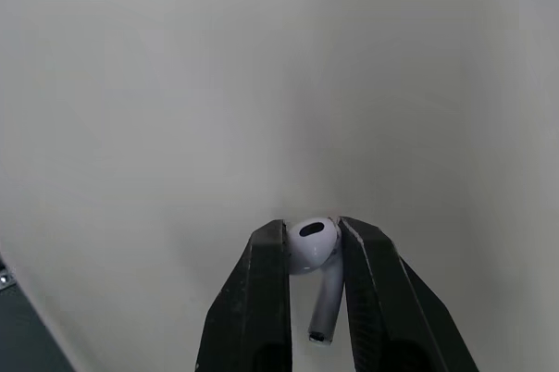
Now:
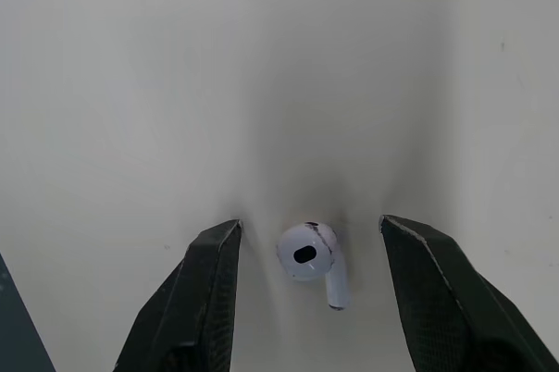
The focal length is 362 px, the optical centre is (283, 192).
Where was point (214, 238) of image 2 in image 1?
on the gripper
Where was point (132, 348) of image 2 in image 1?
on the gripper
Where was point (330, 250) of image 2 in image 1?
moved
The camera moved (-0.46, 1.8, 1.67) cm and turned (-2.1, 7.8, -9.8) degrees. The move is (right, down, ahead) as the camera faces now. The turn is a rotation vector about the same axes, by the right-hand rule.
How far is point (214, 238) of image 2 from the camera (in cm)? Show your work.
In image 1: it moves with the camera, so can't triangulate
Depth by eye ~ 8.3 cm
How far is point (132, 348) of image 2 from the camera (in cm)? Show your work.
In image 1: it moves with the camera, so can't triangulate
Depth by eye ~ 6.2 cm
